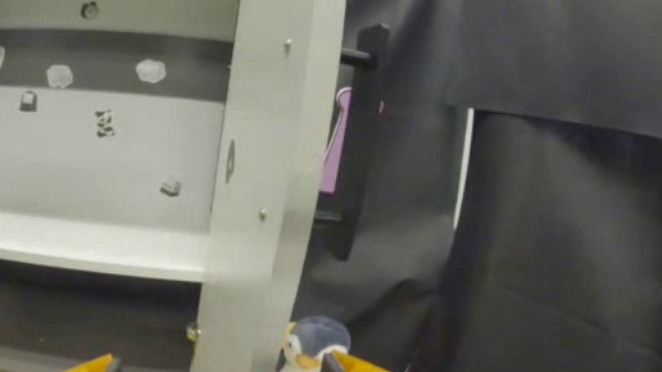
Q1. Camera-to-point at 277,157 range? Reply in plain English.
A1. About 212 millimetres from the camera.

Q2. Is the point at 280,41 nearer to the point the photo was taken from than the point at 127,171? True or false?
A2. True

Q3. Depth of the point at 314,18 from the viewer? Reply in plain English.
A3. Somewhere near 176 millimetres.

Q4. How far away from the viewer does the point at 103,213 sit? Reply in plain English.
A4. The depth is 639 millimetres.

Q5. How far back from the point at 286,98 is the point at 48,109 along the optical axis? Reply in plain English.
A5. Something like 357 millimetres.

